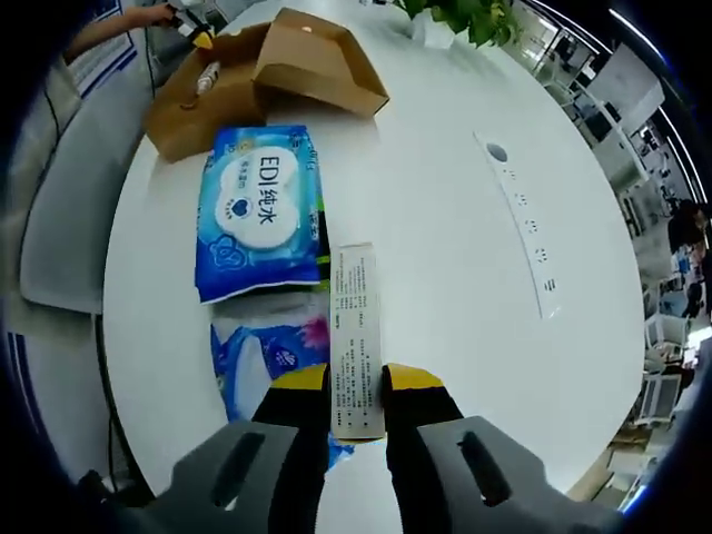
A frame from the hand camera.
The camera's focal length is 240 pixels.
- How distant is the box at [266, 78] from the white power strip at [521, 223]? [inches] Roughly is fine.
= 14
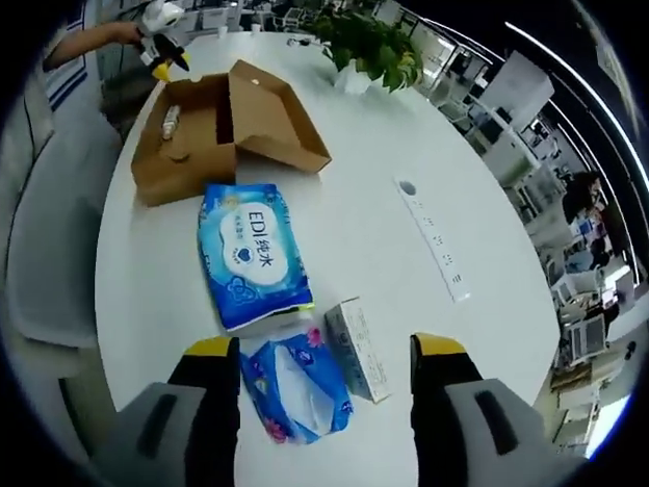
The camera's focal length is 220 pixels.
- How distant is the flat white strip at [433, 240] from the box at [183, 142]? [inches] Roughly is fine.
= 21
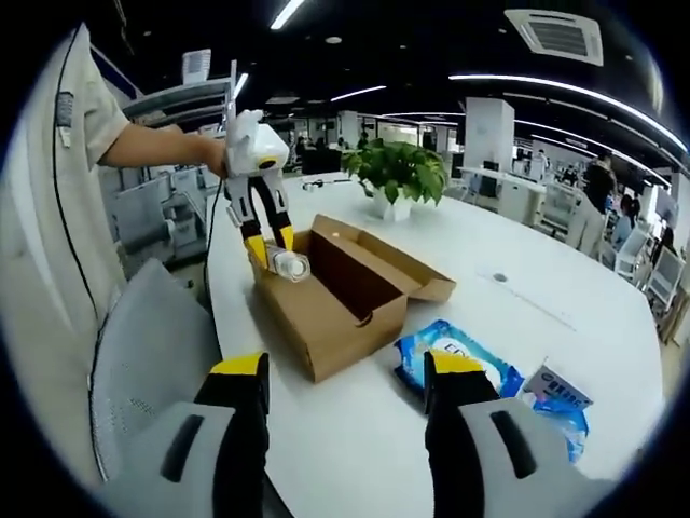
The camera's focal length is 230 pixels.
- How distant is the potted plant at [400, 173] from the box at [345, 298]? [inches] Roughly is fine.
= 18
